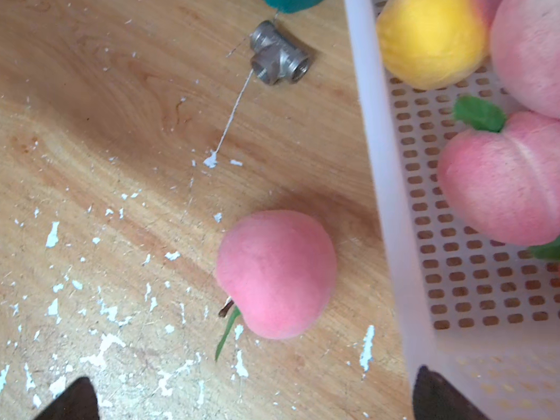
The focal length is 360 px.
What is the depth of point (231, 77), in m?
0.310
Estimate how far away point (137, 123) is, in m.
0.309
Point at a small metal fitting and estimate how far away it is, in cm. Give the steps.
Location: (280, 59)
Edge pixels: (250, 37), (298, 80)
Size in pixels = sqrt((298 - 250)^2 + (80 - 37)^2) = 64 px
True size ≈ 5.2 cm
Distance from the camera = focal length * true size / size in pixels = 360 * 5.2 / 64 = 29.2 cm
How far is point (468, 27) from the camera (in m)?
0.214
